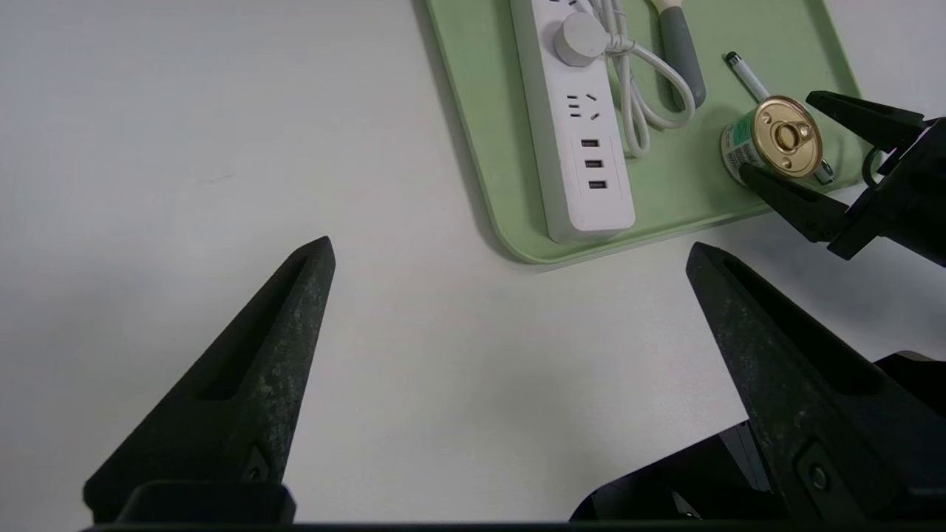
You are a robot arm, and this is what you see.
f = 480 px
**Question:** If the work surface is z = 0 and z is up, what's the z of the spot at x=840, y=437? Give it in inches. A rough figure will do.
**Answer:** 9 inches.

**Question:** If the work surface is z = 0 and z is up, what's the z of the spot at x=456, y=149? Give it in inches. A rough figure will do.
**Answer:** 0 inches.

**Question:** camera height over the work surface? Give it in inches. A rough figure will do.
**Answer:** 11 inches.

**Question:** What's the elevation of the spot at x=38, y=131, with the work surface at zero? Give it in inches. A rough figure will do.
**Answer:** 0 inches.

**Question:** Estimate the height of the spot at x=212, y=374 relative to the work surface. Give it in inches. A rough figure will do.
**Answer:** 7 inches.

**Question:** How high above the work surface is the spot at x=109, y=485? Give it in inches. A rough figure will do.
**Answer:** 8 inches.

